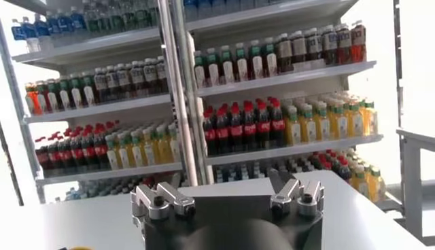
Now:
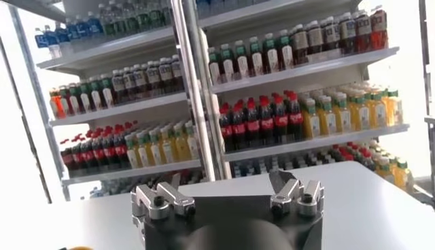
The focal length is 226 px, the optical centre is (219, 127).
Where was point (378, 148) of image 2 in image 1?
[354, 156]
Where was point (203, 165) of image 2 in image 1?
[185, 168]
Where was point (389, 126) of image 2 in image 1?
[365, 135]
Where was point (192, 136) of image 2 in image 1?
[174, 138]
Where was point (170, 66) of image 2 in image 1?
[155, 67]
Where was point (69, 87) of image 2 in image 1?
[48, 83]
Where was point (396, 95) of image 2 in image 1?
[372, 106]
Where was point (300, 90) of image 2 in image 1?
[283, 97]
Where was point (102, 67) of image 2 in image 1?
[84, 64]
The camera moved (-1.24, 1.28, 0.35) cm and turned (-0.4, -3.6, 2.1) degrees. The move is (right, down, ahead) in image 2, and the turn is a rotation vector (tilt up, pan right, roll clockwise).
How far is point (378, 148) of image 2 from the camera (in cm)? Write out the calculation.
Match in image 1: (354, 156)
Lens distortion: small
Without the rotation = (354, 156) rotated by (0.4, 3.6, -2.1) degrees = (375, 150)
Parallax in x = 375 - 378 = -3 px, too small to triangulate
Depth by eye ≈ 119.4 cm
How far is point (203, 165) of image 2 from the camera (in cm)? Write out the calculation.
Match in image 1: (185, 168)
Lens distortion: small
Without the rotation = (185, 168) rotated by (0.4, 3.6, -2.1) degrees = (201, 167)
Parallax in x = 201 - 203 = -2 px, too small to triangulate
Depth by eye ≈ 107.3 cm
